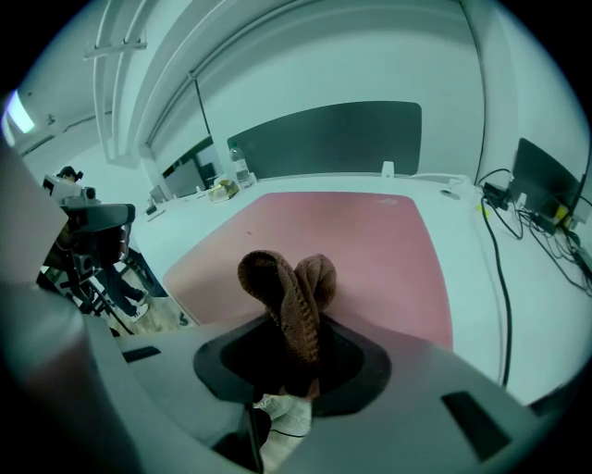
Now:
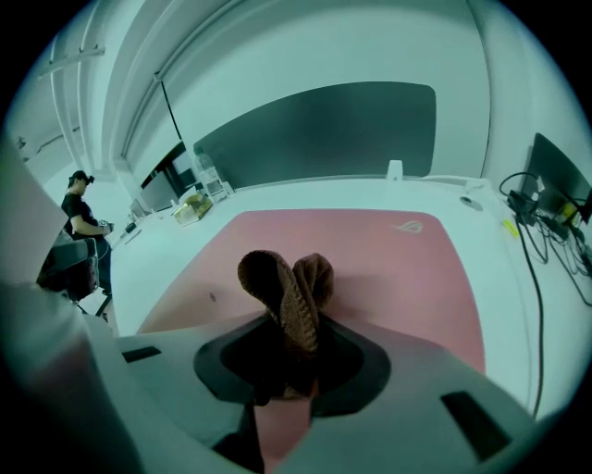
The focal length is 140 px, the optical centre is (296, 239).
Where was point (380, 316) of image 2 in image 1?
[358, 239]
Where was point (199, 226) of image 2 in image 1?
[227, 204]
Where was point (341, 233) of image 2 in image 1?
[339, 204]
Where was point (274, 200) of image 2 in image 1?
[292, 187]
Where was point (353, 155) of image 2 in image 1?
[356, 157]
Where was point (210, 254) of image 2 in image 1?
[243, 215]
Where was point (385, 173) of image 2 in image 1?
[380, 172]
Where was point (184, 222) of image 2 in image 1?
[216, 200]
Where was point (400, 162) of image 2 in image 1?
[391, 163]
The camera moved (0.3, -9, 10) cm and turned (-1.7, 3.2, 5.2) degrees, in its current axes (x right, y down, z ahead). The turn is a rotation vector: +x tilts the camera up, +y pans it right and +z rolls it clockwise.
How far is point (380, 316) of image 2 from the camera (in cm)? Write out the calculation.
Match in image 1: (358, 239)
Lens distortion: too large to triangulate
Depth ≈ 11.5 cm
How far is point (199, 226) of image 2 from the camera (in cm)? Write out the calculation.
Match in image 1: (227, 204)
Lens distortion: too large to triangulate
Depth ≈ 38.1 cm
